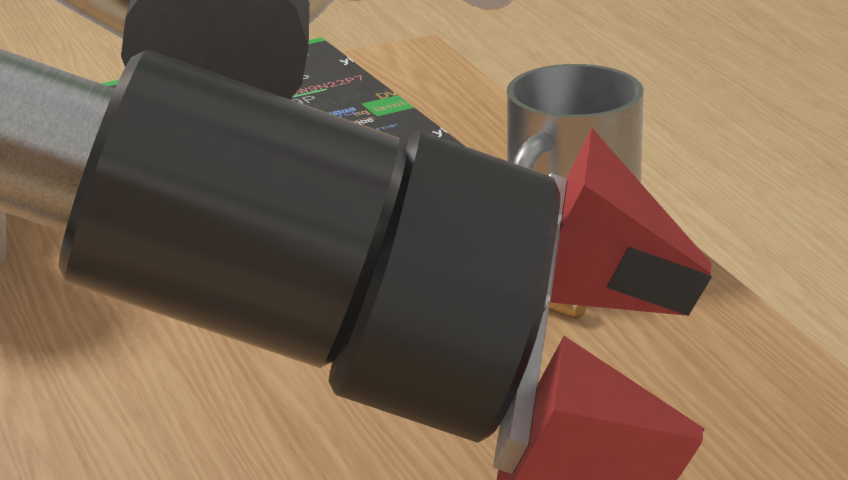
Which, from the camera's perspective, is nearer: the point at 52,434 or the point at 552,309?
the point at 52,434

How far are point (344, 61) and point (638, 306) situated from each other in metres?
0.606

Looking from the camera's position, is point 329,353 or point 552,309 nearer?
point 329,353

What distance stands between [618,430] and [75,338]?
0.450 metres

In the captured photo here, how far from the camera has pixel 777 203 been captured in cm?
266.4

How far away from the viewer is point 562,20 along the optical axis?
3.337 meters

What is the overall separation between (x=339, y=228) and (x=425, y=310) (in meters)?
0.031

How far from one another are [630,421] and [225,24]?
172 millimetres

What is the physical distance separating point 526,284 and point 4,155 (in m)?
0.141

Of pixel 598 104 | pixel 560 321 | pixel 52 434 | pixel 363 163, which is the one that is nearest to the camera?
pixel 363 163

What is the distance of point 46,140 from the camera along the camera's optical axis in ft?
1.591

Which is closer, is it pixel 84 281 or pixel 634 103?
pixel 84 281

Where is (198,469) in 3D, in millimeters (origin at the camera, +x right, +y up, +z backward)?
(-94, -96, -772)

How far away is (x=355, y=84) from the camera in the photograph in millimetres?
1102

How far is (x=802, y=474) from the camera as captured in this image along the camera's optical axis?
75.6 centimetres

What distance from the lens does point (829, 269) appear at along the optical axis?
2.485 m

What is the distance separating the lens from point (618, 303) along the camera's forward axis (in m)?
0.554

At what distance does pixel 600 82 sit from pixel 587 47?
2.287m

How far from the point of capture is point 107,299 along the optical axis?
90.4cm

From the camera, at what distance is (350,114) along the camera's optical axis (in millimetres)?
1063

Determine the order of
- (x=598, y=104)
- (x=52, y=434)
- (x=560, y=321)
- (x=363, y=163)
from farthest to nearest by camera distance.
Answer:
(x=598, y=104) > (x=560, y=321) > (x=52, y=434) > (x=363, y=163)

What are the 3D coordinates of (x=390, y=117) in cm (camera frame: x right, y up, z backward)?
(-1.9, 7.0, -105.8)

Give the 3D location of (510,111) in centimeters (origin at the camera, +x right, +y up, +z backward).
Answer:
(4.3, 6.4, -92.1)
